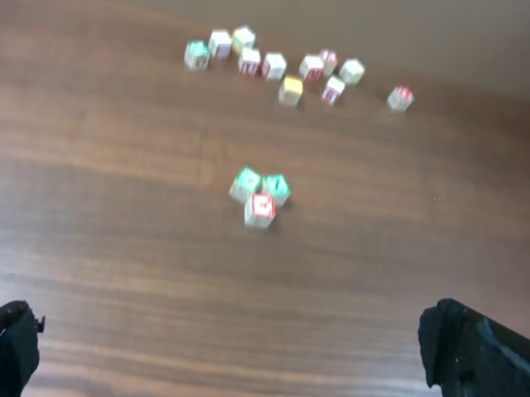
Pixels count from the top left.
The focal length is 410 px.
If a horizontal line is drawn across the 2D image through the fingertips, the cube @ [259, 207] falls above it.
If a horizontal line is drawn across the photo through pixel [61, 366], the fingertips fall above it.
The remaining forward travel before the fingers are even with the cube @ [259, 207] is 37 cm.
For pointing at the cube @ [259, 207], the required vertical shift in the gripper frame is down.
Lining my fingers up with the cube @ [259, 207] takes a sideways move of 3 cm to the right.
